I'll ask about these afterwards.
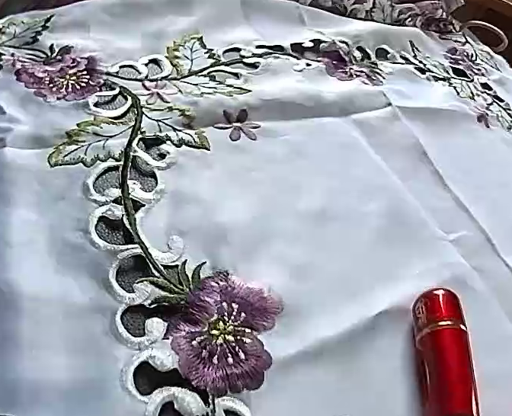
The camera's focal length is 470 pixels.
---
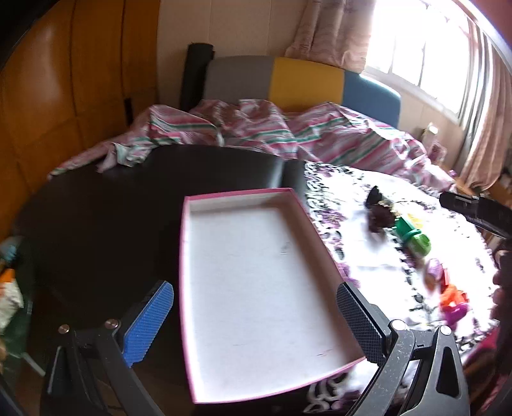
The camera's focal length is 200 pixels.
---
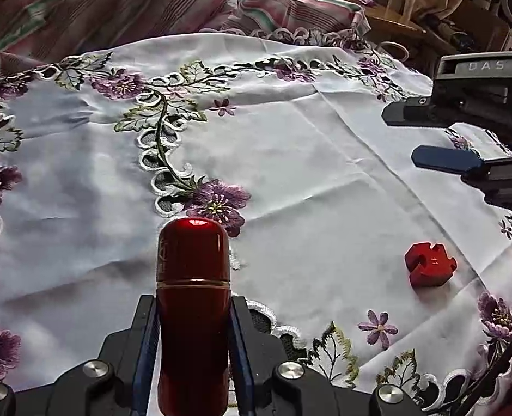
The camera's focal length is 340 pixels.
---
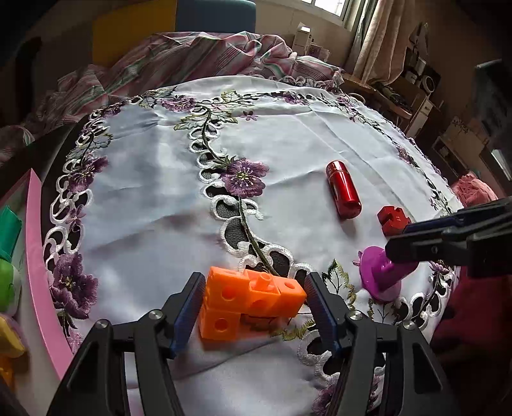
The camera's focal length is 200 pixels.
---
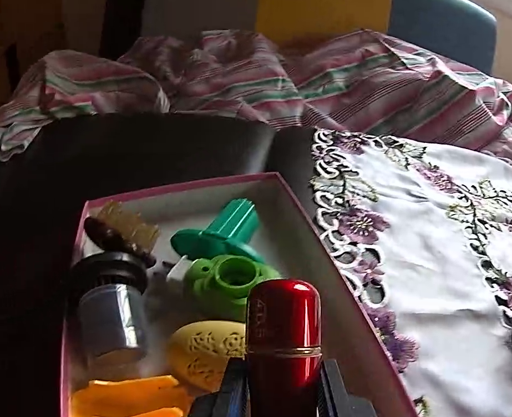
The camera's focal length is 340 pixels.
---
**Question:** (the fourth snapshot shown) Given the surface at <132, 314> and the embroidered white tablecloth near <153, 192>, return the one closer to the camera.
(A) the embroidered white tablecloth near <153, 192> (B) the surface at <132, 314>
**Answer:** (B) the surface at <132, 314>

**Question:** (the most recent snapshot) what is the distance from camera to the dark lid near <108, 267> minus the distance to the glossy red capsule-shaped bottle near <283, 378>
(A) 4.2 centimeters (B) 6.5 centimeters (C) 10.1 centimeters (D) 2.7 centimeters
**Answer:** (C) 10.1 centimeters

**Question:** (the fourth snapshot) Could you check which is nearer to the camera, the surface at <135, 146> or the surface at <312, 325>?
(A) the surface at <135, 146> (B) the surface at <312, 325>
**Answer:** (B) the surface at <312, 325>

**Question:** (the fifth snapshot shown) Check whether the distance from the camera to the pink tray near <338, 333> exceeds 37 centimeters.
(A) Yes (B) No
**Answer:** (B) No

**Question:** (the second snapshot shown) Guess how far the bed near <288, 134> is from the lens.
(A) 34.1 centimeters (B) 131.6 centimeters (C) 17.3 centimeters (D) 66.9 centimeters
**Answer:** (D) 66.9 centimeters

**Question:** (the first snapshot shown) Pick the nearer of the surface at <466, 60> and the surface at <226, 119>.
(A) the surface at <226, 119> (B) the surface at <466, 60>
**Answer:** (A) the surface at <226, 119>

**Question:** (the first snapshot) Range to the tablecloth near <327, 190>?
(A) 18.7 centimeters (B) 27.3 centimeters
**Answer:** (B) 27.3 centimeters

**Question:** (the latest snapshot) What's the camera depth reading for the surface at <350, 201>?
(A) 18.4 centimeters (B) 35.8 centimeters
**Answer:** (B) 35.8 centimeters

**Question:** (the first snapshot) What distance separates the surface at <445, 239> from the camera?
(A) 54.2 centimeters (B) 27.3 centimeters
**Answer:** (B) 27.3 centimeters

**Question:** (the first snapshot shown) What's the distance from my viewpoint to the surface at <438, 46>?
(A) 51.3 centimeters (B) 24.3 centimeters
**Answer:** (A) 51.3 centimeters

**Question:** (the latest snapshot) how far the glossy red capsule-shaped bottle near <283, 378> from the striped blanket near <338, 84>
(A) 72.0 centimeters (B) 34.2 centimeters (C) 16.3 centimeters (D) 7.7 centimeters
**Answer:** (A) 72.0 centimeters

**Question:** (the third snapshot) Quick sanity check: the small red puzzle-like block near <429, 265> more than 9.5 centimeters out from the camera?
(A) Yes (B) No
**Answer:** (A) Yes

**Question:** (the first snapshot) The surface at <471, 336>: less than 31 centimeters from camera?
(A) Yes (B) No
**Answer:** (A) Yes

